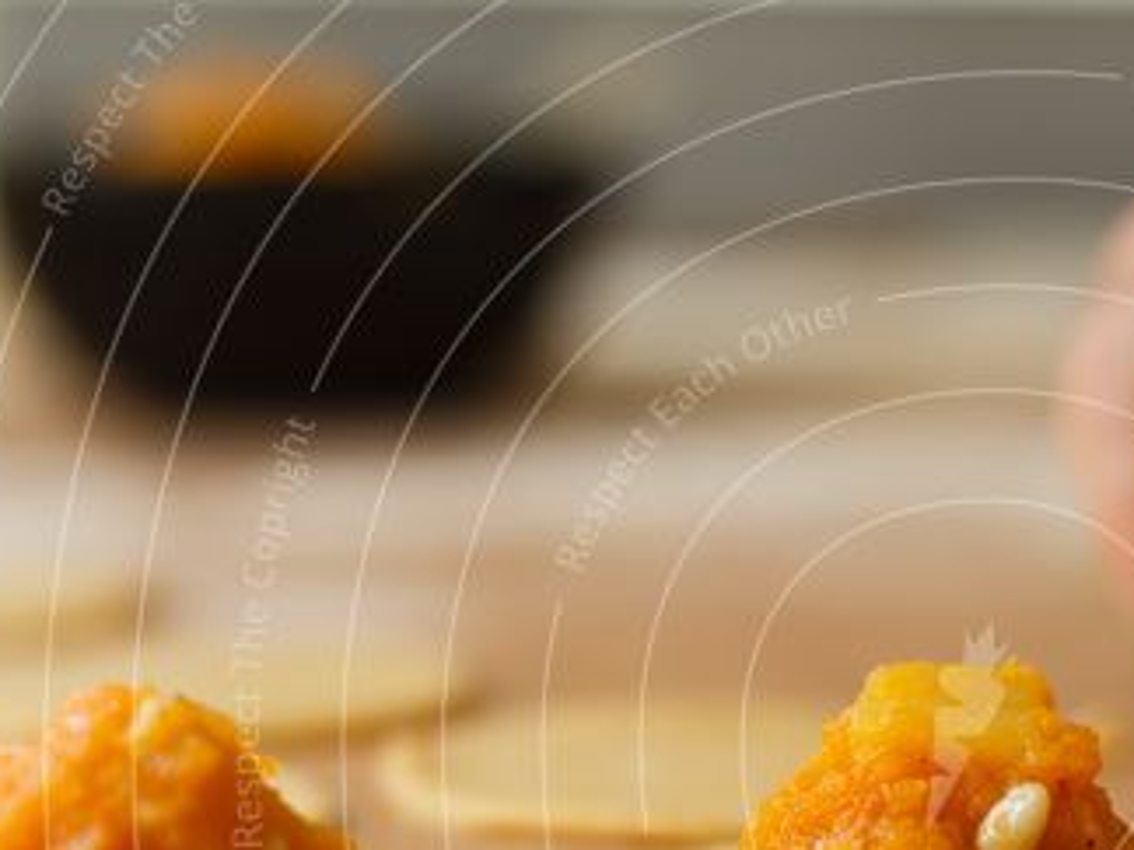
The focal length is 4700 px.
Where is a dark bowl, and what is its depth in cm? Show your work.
Location: (299, 271)
Opposite edges: (33, 278), (551, 271)
Size in pixels = sqrt((551 - 33)^2 + (278 - 271)^2) = 518 px
True size: about 10.8 cm
Depth = focal length * true size / size in pixels = 4700 * 10.8 / 518 = 98.0 cm
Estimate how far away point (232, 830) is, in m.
0.490
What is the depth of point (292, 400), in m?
1.007
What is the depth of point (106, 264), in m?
0.977
